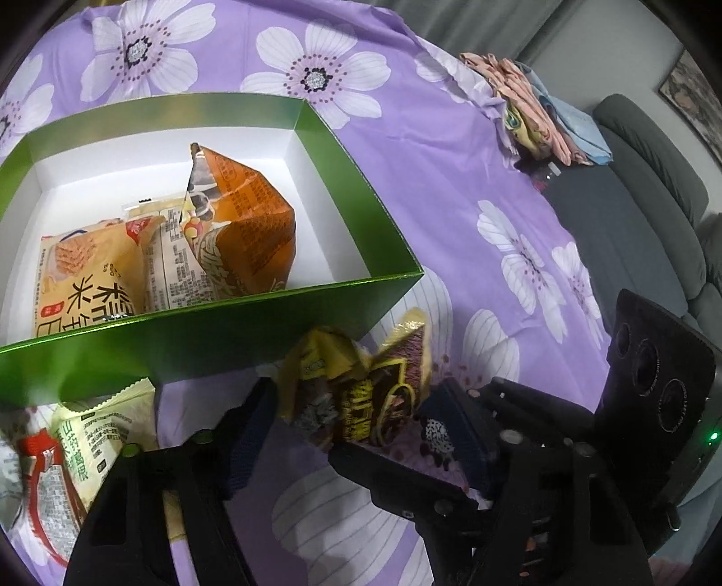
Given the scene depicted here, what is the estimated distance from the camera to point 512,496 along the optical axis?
0.155 ft

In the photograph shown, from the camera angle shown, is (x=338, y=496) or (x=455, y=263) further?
(x=455, y=263)

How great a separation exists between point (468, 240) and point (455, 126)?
28.6cm

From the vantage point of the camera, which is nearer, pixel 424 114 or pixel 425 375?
pixel 425 375

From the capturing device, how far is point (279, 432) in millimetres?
127

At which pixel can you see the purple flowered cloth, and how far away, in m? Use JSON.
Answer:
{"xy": [451, 189], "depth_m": 0.352}

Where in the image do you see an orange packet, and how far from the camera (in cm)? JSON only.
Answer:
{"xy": [244, 226], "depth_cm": 9.8}

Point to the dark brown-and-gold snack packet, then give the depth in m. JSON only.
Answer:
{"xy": [361, 397], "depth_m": 0.109}

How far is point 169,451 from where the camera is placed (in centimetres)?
6.2

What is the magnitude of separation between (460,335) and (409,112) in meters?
0.402

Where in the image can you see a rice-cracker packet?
(90, 280)

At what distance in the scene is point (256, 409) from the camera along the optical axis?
0.293 ft

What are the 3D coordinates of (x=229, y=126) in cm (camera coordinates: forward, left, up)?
(18.3, 11.1, 15.6)

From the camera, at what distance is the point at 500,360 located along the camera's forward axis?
0.708 feet

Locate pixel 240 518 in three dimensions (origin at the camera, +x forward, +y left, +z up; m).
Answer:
(0.094, 0.055, -0.099)

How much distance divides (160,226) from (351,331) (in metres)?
0.136

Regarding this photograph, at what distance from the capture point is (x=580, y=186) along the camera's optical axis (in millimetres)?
499

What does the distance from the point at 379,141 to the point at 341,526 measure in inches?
16.61

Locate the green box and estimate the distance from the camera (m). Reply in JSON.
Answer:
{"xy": [217, 343], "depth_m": 0.098}

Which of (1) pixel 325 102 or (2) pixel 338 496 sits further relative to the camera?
(1) pixel 325 102

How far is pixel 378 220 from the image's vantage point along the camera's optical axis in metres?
0.141

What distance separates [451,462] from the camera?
0.151m
